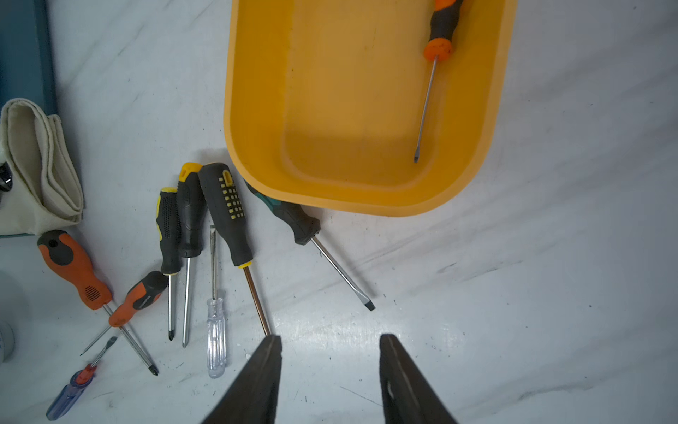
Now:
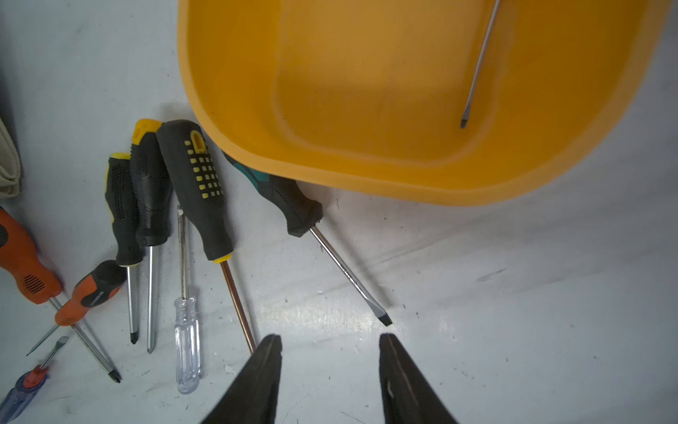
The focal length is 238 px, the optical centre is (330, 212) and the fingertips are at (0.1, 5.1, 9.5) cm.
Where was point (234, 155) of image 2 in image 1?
[257, 188]
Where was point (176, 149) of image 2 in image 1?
[212, 184]
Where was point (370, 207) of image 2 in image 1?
[356, 220]
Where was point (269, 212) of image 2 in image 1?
[280, 227]
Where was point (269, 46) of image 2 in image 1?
[279, 111]
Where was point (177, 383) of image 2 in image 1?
[208, 370]
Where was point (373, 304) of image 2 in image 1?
[361, 295]
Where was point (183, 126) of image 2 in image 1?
[218, 167]
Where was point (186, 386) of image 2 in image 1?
[216, 371]
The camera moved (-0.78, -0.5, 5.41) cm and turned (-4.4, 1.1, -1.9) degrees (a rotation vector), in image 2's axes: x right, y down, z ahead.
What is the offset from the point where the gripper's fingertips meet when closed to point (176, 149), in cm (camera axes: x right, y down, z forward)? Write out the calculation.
Match in image 1: (212, 184)
Lens distortion: small
Corrected for the turn = (212, 184) rotated by (4.4, -1.1, 1.9) degrees = (206, 161)
Parallax in x = 206 − 176 = 30 px
Pixels from centre = 206 − 330 = -124 px
Depth = (focal length × move right − pixels from centre × move ahead) / parallax = (238 × (-0.78) − (-124) × 5.41) / 30 = (-185.64 − (-670.84)) / 30 = 485.2 / 30 = 16.2 cm
Right of the camera ≈ -10.5 cm
Down from the camera ≈ -4.0 cm
Offset = (right, down, depth) − fingertips = (-10.5, -4.0, 16.2) − (0.1, 5.1, 9.5) = (-10.6, -9.1, 6.7) cm
Between the fingers? no
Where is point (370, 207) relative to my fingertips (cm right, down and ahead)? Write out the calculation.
Match in image 1: (356, 220)
Lens distortion: small
Corrected for the turn = (356, 220) rotated by (4.4, -1.1, 1.9) degrees = (351, 202)
Parallax in x = 351 − 370 = -19 px
Pixels from centre = 351 − 330 = 21 px
Depth = (focal length × move right − pixels from centre × move ahead) / parallax = (238 × (-0.78) − 21 × 5.41) / (-19) = (-185.64 − 113.61) / (-19) = -299.25 / (-19) = 15.8 cm
Right of the camera = (x − centre x) × depth / focal length = (370 − 330) × 15.8 / 238 = 2.7 cm
Down from the camera = (y − centre y) × depth / focal length = (207 − 212) × 15.8 / 238 = -0.3 cm
Offset = (right, down, depth) − fingertips = (2.7, -0.3, 15.8) − (0.1, 5.1, 9.5) = (2.6, -5.4, 6.3) cm
Between the fingers? no
